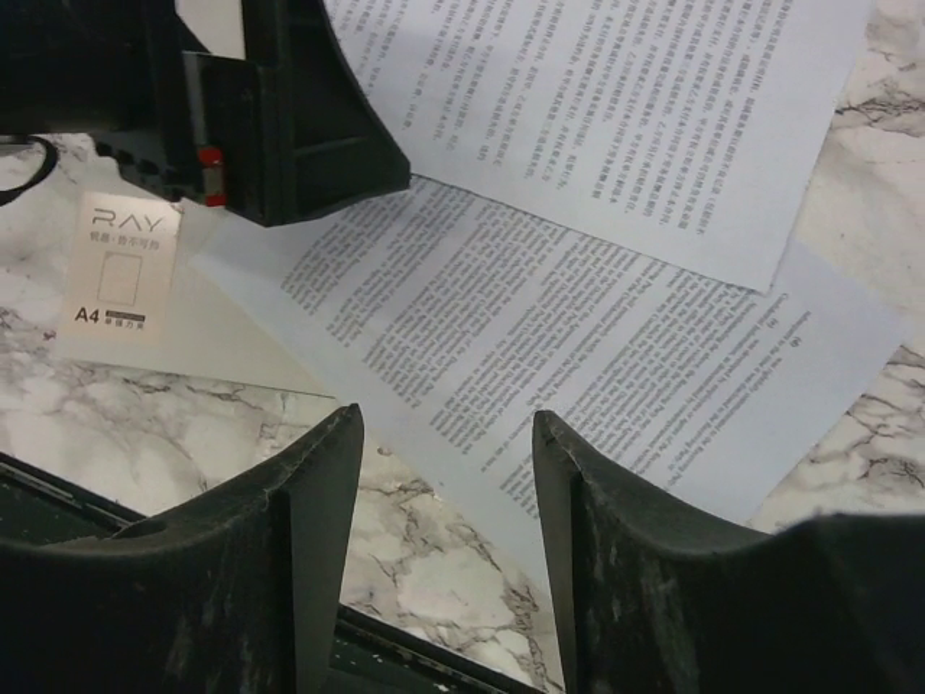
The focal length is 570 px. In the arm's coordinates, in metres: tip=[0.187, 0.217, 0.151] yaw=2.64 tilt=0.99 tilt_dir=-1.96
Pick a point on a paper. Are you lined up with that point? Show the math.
Paper: at (444, 310)
Going straight down, the gripper lands at: (504, 419)
Gap right in the image ≈ -0.028 m
Gap up in the image ≈ 0.055 m
Image right, in the arm's axes = (cos(yaw), sin(yaw)) = (cos(2.64), sin(2.64)) = (-0.877, 0.481)
Image up, in the arm's axes = (-sin(yaw), cos(yaw)) = (-0.481, -0.877)
Move = gap right · image right + gap up · image up = -0.028 · (-0.877, 0.481) + 0.055 · (-0.481, -0.877) = (-0.002, -0.062) m
Goal = tip + move = (0.187, 0.217) + (-0.002, -0.062) = (0.185, 0.155) m
Distance to move = √((-0.002)² + (-0.062)²) = 0.062 m
Lined up (within 0.02 m)? 0.062 ≥ 0.02, so no
